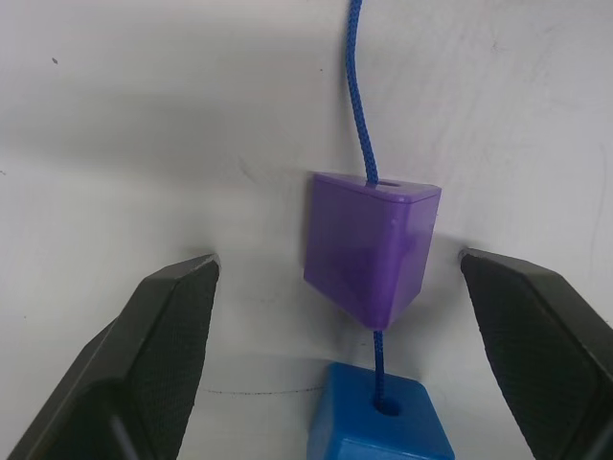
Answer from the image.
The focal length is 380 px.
Q: How far from the camera would you say the purple block at 370,245 is?
Options: 2 centimeters | 4 centimeters | 8 centimeters | 15 centimeters
A: 8 centimeters
Q: How far from the camera would you say the blue block at 382,425 is?
Options: 9 centimeters | 5 centimeters | 16 centimeters
A: 9 centimeters
Q: How far from the camera would you say the point at 283,295 is?
Options: 7 centimeters | 11 centimeters
A: 11 centimeters
Q: How far from the camera would you say the point at 440,296 is?
Options: 18 centimeters | 31 centimeters | 10 centimeters
A: 10 centimeters
Q: How far from the camera would you say the point at 279,34 is?
Options: 9 centimeters | 14 centimeters | 4 centimeters | 6 centimeters
A: 9 centimeters
Q: How far from the camera would you say the point at 380,321 is?
Options: 8 centimeters | 2 centimeters | 4 centimeters | 1 centimeter
A: 8 centimeters
